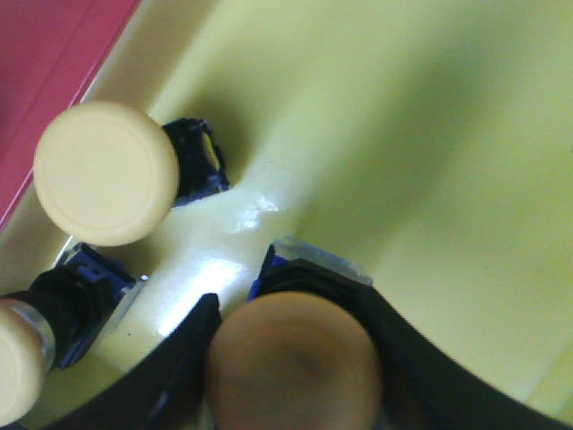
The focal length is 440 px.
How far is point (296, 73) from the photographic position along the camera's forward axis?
18.7 cm

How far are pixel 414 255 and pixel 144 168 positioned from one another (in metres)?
0.122

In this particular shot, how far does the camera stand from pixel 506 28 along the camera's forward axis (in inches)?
7.05

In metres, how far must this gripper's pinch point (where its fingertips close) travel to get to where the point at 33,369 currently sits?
0.076

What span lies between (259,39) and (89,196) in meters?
0.106

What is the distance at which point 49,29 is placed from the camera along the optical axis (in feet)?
0.626

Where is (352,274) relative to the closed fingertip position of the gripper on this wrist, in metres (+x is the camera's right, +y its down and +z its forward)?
(0.023, -0.005, 0.054)

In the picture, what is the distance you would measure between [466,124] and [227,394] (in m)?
0.149

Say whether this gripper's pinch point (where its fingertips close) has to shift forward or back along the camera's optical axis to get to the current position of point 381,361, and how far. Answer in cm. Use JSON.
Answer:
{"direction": "back", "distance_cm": 3.0}

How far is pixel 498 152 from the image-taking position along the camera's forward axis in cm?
18.3

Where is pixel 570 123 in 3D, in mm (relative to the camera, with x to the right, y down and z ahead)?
(116, -33, 180)

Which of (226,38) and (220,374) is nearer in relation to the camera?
(220,374)

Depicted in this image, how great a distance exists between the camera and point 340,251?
19.2cm

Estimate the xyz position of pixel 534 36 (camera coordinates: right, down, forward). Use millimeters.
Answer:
(101, -68, 179)

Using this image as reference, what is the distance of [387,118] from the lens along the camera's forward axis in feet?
0.610

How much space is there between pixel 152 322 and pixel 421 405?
0.523ft

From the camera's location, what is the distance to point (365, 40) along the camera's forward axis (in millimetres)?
184

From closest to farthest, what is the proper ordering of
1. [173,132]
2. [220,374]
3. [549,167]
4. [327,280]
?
[220,374] < [327,280] < [173,132] < [549,167]

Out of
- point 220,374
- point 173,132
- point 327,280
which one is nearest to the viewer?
point 220,374

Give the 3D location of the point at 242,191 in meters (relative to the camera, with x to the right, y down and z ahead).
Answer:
(-0.018, -0.006, 0.193)

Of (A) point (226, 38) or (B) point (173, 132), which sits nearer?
(B) point (173, 132)

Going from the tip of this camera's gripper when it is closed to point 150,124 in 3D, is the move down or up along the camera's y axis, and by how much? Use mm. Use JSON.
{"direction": "up", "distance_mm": 53}

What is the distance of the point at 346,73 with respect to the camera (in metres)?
0.186

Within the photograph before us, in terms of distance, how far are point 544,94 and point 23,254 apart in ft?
0.735

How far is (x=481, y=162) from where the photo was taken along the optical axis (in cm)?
18.4

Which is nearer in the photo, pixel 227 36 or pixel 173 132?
pixel 173 132
